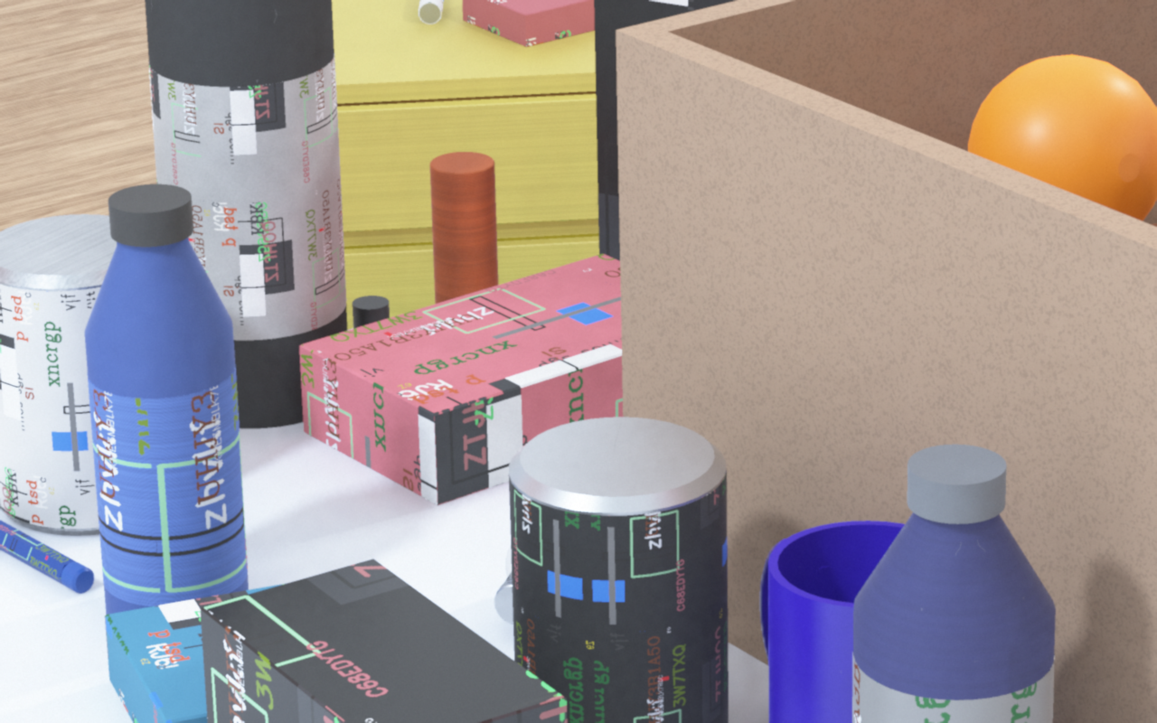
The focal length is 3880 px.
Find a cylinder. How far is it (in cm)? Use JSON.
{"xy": [464, 224], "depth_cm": 168.2}
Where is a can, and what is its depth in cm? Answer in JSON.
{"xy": [623, 570], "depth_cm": 129.2}
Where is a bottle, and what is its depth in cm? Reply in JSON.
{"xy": [954, 606], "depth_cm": 117.5}
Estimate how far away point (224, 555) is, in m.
1.43
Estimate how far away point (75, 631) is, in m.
1.45
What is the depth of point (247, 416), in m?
1.61
